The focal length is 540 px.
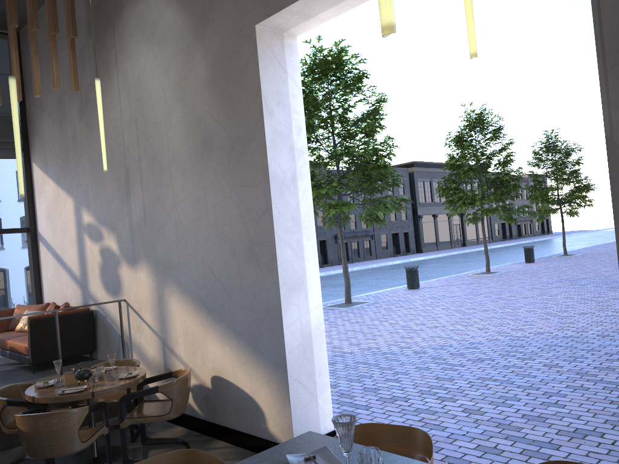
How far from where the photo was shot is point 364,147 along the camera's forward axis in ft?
48.9

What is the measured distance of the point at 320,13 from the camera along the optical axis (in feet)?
14.9

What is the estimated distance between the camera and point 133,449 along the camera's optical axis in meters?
5.34

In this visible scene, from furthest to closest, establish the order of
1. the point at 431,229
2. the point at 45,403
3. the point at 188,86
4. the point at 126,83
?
the point at 431,229 → the point at 126,83 → the point at 188,86 → the point at 45,403

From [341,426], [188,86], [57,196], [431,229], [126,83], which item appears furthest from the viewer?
[431,229]

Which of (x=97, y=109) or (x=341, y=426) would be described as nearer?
(x=341, y=426)

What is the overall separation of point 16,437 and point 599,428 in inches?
232

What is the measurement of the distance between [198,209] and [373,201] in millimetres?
10299

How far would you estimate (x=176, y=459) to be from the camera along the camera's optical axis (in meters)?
2.35

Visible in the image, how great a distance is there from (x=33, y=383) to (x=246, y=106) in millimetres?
3570

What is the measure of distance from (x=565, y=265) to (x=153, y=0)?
20.2 metres

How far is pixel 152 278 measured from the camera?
6.24 metres

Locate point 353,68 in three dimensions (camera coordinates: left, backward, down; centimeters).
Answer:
(-124, -1497, -456)

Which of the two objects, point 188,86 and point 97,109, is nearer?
point 188,86

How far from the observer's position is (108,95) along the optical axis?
22.3 ft

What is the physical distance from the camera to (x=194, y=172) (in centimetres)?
548

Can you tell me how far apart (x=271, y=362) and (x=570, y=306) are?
928cm

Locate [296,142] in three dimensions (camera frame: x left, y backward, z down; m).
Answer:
(0.12, -4.89, -0.82)

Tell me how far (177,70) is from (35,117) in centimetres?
445

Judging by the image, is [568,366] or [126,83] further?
[568,366]

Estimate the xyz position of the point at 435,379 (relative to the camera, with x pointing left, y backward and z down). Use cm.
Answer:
(-165, -701, 193)

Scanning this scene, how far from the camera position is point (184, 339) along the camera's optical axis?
580 cm

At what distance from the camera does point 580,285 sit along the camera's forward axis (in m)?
15.1
